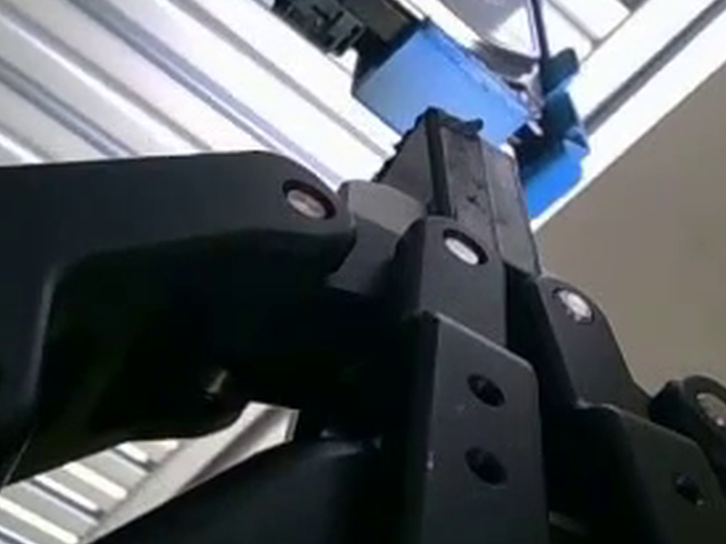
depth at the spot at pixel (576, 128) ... 19.2 cm
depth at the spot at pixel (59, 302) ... 8.4 cm
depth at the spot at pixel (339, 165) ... 37.4 cm
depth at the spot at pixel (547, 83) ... 20.1 cm
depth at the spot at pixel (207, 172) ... 10.3 cm
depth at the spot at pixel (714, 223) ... 132.2 cm
